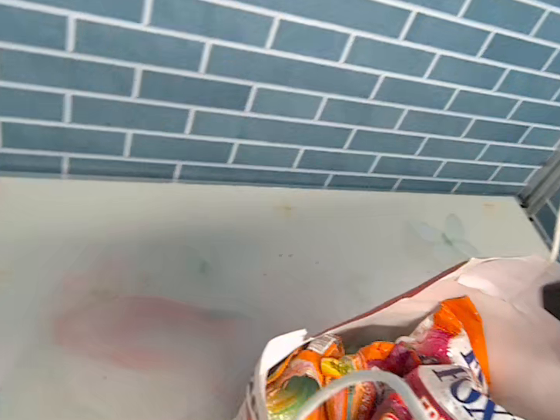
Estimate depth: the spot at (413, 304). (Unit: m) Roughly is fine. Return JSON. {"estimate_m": 0.34}
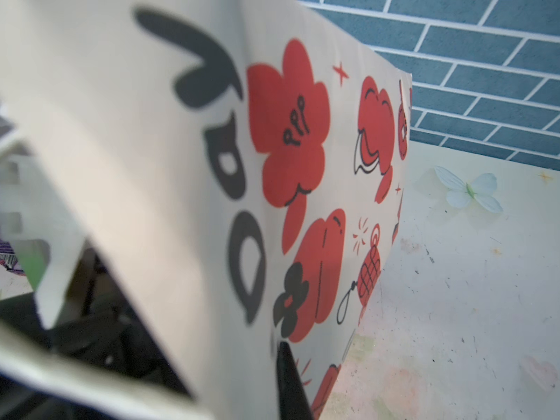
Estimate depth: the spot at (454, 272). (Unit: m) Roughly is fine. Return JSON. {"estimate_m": 0.35}
